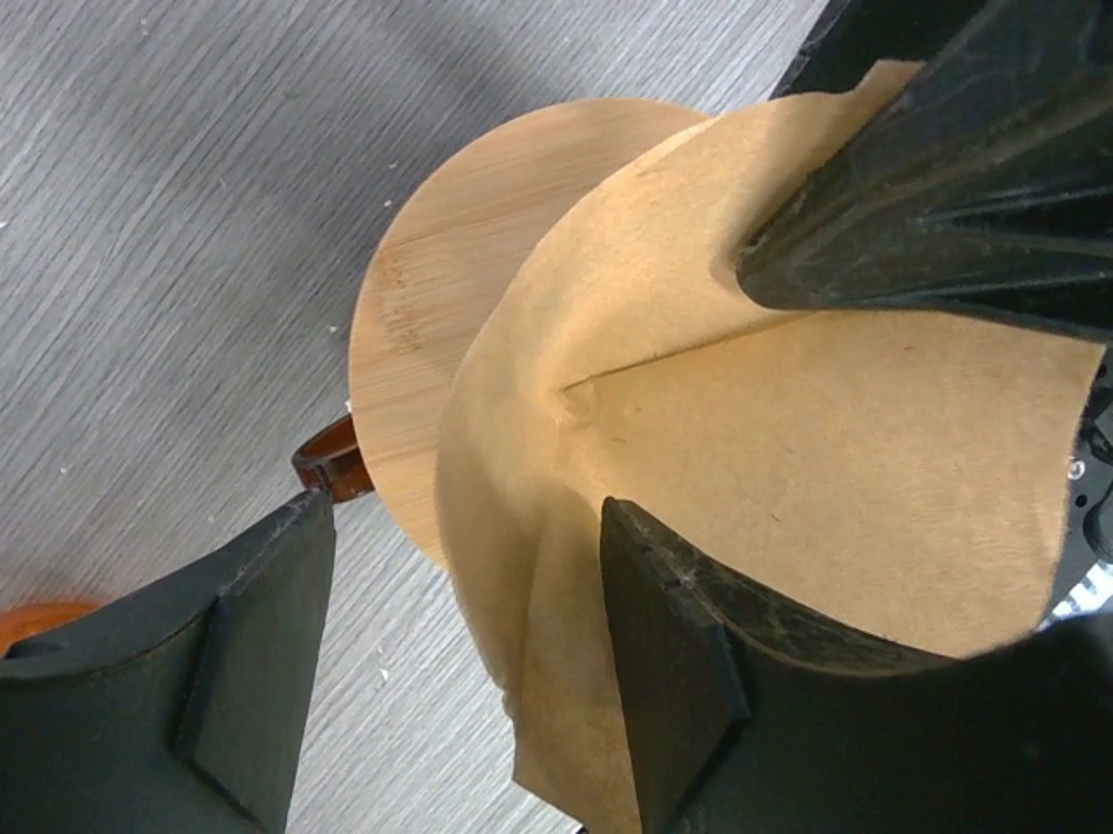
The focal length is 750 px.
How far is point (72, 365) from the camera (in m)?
0.238
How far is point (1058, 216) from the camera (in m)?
0.084
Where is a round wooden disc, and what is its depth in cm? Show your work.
Position in the image: (494, 198)
Edge pixels: (370, 474), (589, 99)
Size in the image = sqrt((589 - 370)**2 + (474 - 99)**2) = 434 px
True size ~ 9.3 cm
Depth = focal length * true size / size in the image = 750 * 9.3 / 434 = 16.1 cm
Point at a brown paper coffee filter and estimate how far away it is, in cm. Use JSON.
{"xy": [837, 442], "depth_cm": 13.8}
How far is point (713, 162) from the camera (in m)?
0.102
